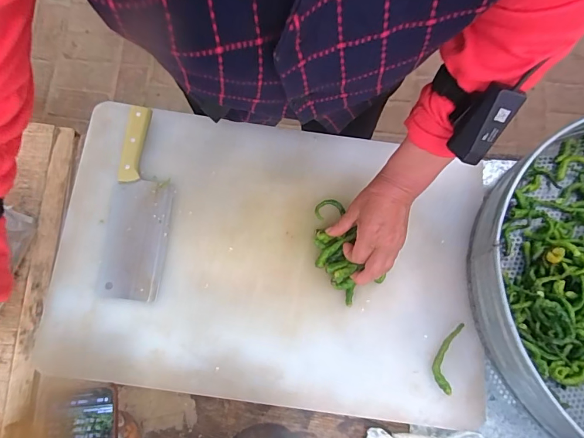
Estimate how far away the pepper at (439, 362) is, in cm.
50.5
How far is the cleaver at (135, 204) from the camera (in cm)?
53.3
